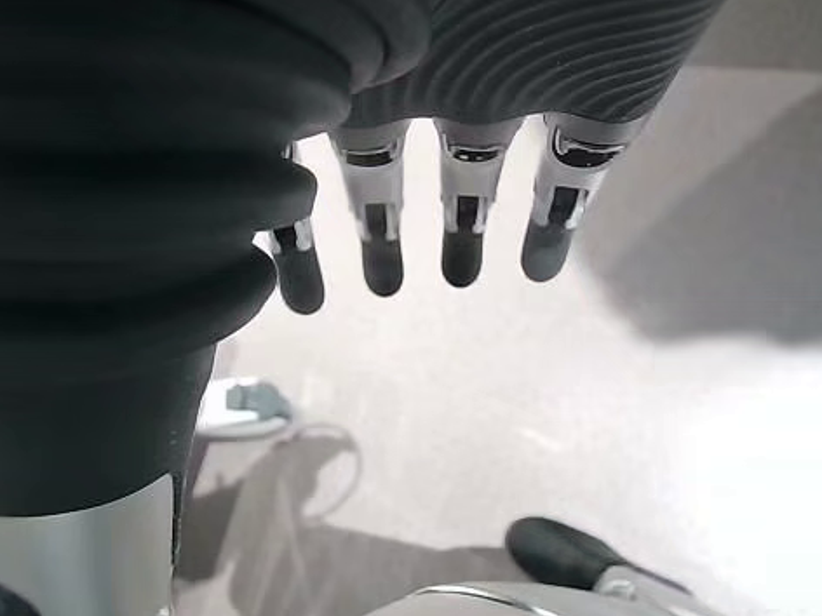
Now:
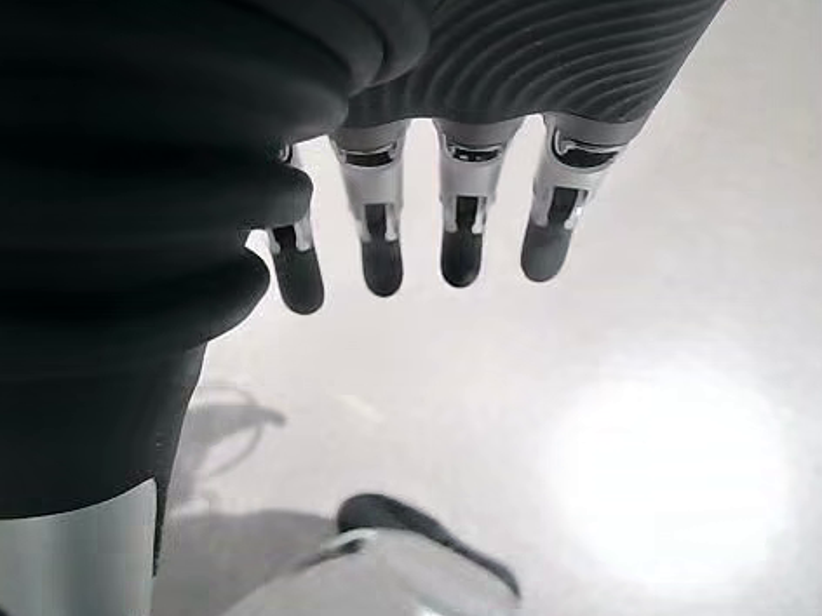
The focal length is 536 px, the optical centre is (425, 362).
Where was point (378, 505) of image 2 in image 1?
[546, 527]
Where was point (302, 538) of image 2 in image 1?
[471, 558]
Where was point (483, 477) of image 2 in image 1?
[646, 498]
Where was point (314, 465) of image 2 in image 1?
[477, 489]
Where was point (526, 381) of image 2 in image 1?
[683, 402]
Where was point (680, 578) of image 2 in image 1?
out of view
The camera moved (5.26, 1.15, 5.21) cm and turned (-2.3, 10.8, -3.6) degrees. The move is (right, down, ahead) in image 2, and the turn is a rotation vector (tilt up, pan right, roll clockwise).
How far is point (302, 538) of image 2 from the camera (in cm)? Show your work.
In image 1: (471, 558)
Lens distortion: small
With the camera's turn undone = (471, 558) rotated by (2.3, -10.8, 3.6) degrees = (358, 534)
Shift in x = 358 - 302 = 56 px
Pixels from centre = 358 - 425 = -67 px
Depth = (focal length * move right - pixels from centre * move ahead) / shift = (536 * 5.26 - (-67) * 5.21) / 56 = (2819.36 - (-349.07)) / 56 = 3168.43 / 56 = 56.6 cm
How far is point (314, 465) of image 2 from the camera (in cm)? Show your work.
In image 1: (477, 489)
Lens distortion: small
With the camera's turn undone = (477, 489) rotated by (2.3, -10.8, 3.6) degrees = (368, 466)
Shift in x = 368 - 314 = 54 px
Pixels from centre = 368 - 425 = -57 px
Depth = (focal length * move right - pixels from centre * move ahead) / shift = (536 * 5.26 - (-57) * 5.21) / 54 = (2819.36 - (-296.97)) / 54 = 3116.33 / 54 = 57.7 cm
